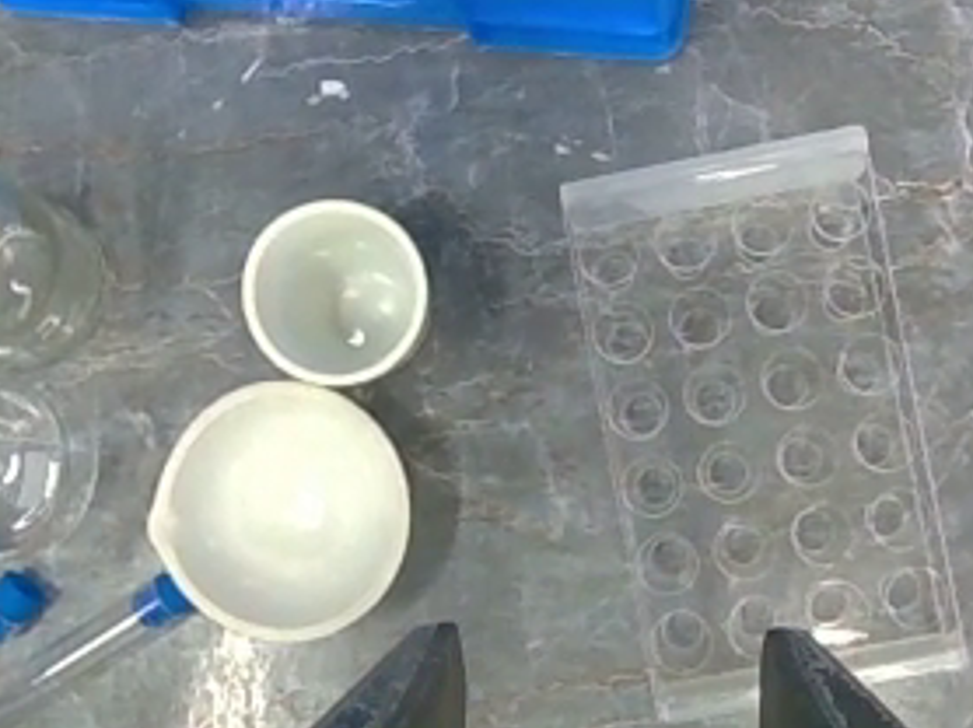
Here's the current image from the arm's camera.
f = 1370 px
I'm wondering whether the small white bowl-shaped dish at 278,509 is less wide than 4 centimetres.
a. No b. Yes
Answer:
a
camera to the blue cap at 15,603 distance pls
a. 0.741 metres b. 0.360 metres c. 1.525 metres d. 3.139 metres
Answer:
b
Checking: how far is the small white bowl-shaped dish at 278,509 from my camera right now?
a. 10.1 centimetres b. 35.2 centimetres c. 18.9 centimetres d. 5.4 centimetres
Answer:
b
